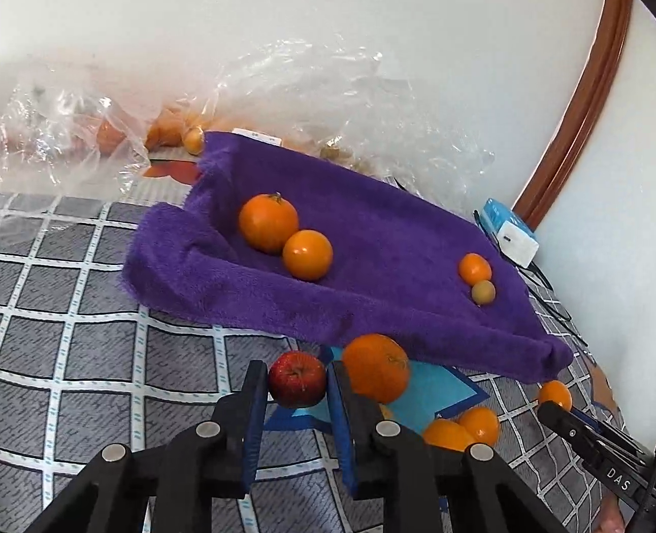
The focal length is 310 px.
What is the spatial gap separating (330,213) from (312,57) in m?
0.196

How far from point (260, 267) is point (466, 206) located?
1.365 feet

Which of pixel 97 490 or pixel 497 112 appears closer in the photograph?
pixel 97 490

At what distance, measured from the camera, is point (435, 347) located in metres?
0.197

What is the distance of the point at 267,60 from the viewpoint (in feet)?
1.017

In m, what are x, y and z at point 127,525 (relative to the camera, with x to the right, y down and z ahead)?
(-0.042, 0.056, 0.039)

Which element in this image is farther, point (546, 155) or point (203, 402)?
point (546, 155)

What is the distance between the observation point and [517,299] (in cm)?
30.3

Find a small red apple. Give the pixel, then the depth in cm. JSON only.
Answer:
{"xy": [296, 378], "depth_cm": 10.7}

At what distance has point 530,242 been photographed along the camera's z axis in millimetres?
473

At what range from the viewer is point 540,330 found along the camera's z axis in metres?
0.263

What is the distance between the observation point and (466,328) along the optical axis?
19.7cm

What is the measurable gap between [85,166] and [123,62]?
230 mm

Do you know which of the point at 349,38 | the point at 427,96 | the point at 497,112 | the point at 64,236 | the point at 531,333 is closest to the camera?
the point at 64,236

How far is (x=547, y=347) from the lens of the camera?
23.6 cm

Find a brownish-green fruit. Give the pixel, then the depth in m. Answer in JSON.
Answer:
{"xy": [483, 292], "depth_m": 0.290}

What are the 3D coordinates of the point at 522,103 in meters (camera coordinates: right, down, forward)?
(0.401, -0.335, 0.478)

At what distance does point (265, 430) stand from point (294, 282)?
0.243ft

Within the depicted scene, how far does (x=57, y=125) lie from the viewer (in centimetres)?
17.0
